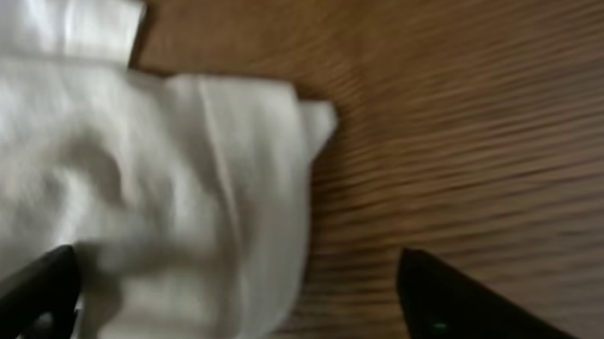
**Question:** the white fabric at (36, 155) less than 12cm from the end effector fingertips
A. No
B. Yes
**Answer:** B

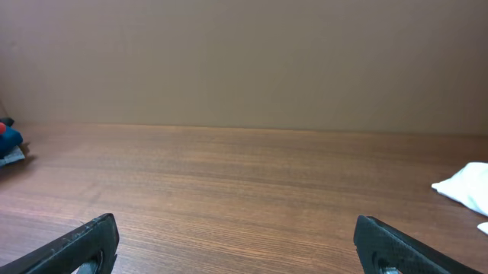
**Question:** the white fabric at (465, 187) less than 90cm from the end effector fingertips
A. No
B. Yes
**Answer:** B

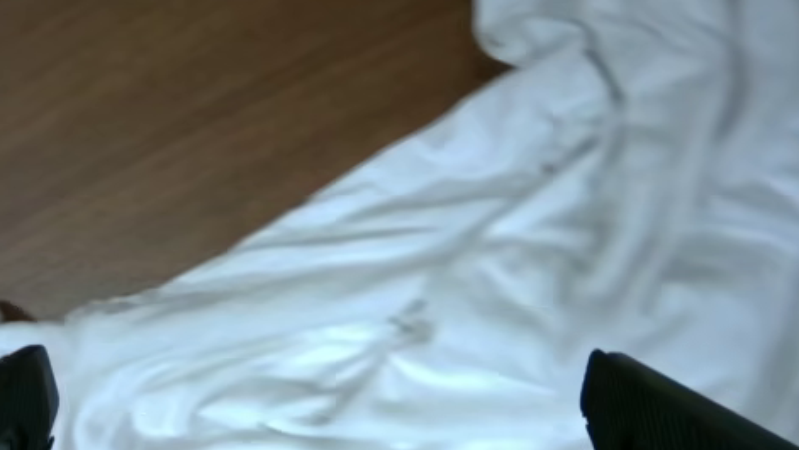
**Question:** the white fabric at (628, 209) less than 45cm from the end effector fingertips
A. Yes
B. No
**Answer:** A

